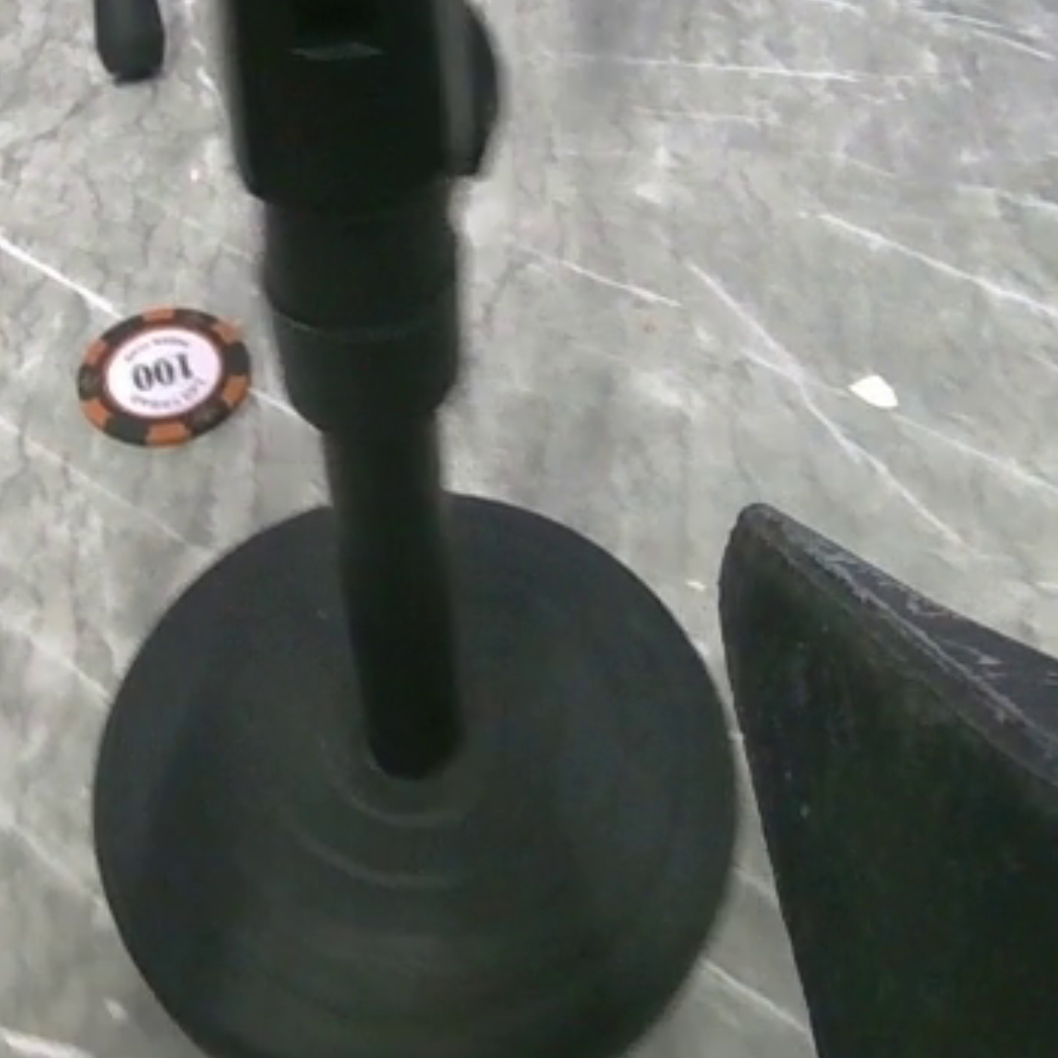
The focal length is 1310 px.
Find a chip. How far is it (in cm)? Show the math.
Pixel: (165, 365)
Edge pixels: (77, 378), (250, 378)
Size in pixels = 250 − 77 = 173 px
Physical size ≈ 4.0 cm
Distance from the camera = focal length × physical size ÷ size in pixels = 1310 × 4.0 ÷ 173 = 30.3 cm
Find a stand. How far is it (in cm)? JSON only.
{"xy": [416, 810], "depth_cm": 22.3}
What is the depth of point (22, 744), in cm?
24.9
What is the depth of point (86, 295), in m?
0.326
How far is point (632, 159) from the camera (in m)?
0.352
